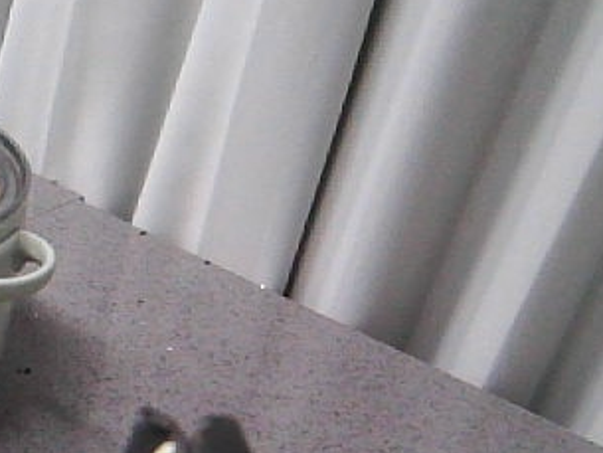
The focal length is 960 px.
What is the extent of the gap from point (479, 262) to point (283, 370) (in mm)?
188

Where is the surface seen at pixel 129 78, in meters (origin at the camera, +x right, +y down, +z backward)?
(-0.146, -0.127, -0.815)

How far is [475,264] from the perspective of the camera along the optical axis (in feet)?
2.56

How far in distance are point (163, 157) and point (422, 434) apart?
0.32 meters

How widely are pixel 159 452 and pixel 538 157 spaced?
662mm

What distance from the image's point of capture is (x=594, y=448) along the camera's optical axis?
0.74 m

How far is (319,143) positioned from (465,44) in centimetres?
13.5

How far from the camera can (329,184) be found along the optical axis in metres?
0.80

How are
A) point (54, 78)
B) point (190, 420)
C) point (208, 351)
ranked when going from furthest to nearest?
point (54, 78)
point (208, 351)
point (190, 420)

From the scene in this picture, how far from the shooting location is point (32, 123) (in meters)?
0.85

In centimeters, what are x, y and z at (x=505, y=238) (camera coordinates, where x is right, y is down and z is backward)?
(15.2, 0.9, -75.6)

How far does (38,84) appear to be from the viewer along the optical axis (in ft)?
2.75

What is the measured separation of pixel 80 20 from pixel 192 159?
0.493 ft

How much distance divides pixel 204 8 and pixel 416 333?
31.8 cm

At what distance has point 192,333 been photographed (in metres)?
0.70

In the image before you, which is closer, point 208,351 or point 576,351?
point 208,351

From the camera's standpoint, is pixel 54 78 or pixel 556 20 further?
pixel 54 78

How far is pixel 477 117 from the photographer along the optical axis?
2.455 ft

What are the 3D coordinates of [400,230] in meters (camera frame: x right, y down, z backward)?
(0.077, 0.003, -0.774)

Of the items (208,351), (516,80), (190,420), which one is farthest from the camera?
(516,80)

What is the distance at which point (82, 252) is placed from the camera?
757 mm

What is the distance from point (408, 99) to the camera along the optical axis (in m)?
0.73

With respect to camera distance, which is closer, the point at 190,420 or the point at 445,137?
the point at 190,420
